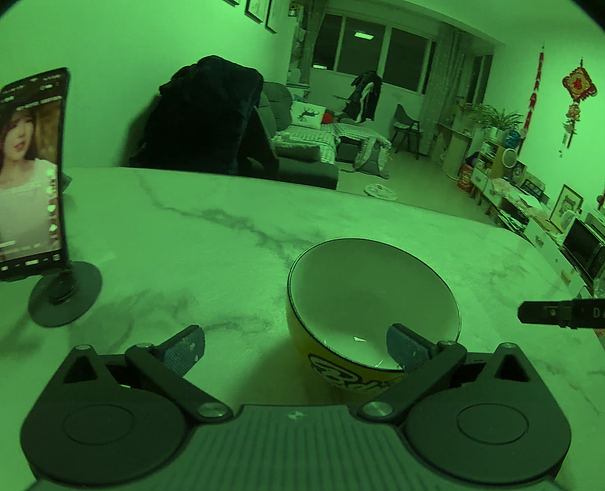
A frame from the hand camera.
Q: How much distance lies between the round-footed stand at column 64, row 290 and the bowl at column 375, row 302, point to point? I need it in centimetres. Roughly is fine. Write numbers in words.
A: twenty-eight centimetres
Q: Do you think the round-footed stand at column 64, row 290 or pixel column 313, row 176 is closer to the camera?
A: the round-footed stand at column 64, row 290
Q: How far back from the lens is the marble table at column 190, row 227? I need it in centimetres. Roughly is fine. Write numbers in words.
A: thirty-three centimetres
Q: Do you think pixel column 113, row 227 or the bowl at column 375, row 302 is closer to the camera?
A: the bowl at column 375, row 302
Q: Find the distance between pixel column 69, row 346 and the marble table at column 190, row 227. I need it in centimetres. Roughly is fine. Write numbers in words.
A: twenty centimetres
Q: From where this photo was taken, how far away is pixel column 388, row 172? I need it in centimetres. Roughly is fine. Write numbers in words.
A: three hundred five centimetres
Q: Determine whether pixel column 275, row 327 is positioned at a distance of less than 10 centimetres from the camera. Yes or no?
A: no
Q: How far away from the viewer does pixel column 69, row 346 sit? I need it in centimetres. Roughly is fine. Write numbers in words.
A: seventeen centimetres
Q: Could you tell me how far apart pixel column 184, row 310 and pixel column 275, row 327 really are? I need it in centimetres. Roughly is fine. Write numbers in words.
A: eight centimetres
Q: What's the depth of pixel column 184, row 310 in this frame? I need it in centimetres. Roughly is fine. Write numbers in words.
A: twenty-two centimetres
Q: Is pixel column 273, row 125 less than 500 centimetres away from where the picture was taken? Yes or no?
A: yes
